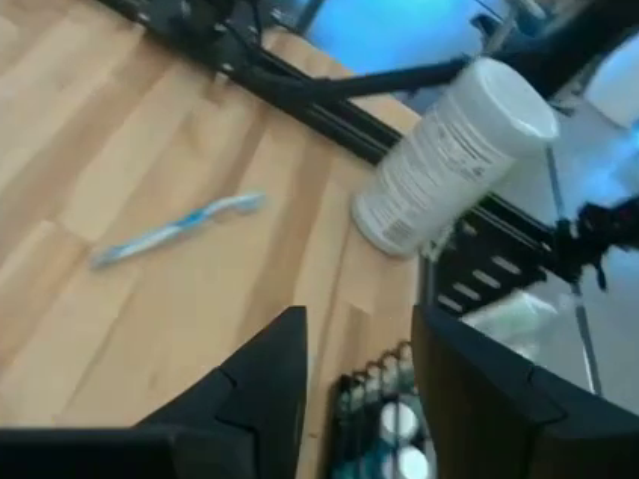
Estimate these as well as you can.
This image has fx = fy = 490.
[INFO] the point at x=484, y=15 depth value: 228.3 cm.
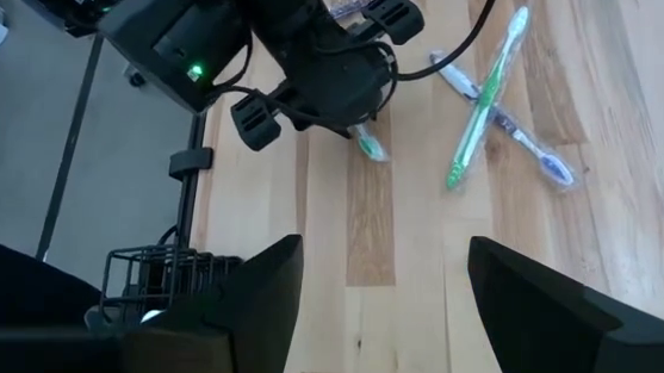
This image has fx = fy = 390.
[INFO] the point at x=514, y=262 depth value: 8.4 cm.
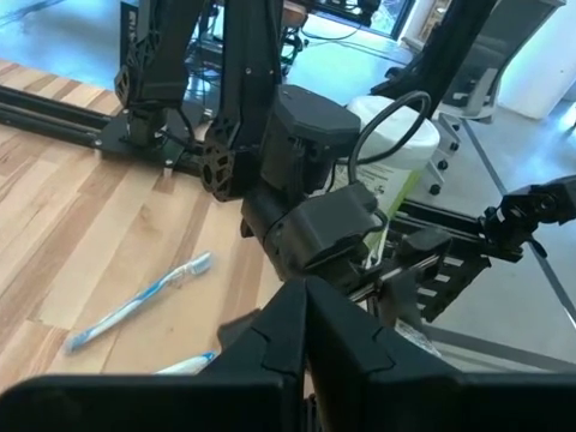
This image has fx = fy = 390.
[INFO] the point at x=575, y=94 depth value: 390.6 cm.
